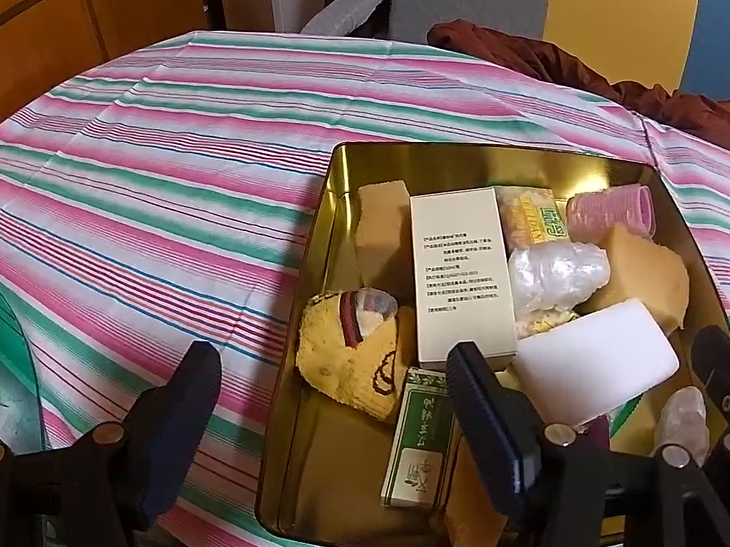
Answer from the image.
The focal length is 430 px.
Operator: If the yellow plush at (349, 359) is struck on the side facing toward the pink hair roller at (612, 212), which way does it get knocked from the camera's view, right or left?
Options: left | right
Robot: left
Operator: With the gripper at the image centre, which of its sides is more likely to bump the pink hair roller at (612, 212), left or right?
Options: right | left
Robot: right
